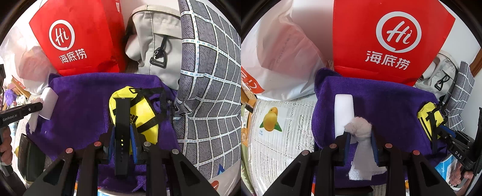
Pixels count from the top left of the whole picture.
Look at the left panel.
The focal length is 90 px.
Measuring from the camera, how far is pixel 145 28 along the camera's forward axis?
0.125 m

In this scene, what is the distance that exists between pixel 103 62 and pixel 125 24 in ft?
0.436

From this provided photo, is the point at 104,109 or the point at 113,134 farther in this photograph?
the point at 104,109

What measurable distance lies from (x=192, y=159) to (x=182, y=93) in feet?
0.350

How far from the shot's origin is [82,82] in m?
0.229

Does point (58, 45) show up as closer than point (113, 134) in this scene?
No

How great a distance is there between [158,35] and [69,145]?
0.272 meters

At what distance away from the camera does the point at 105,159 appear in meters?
0.063

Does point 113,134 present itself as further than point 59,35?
No

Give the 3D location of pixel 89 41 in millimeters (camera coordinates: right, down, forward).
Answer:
(-67, -123, 150)

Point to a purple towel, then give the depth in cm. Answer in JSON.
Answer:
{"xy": [78, 105], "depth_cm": 20.7}

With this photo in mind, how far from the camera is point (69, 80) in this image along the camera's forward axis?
0.233m

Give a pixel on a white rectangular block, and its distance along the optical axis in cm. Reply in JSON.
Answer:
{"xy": [49, 104], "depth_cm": 19.6}

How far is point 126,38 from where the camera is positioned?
8.03 inches

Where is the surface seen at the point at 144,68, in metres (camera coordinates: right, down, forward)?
(0.047, -0.075, 0.187)

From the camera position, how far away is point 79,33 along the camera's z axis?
0.133 meters

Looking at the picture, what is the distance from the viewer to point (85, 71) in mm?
222

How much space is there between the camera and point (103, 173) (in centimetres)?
11.7

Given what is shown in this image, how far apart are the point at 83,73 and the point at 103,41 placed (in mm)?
114

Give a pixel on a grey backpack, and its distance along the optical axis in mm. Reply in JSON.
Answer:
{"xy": [155, 45], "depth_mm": 144}
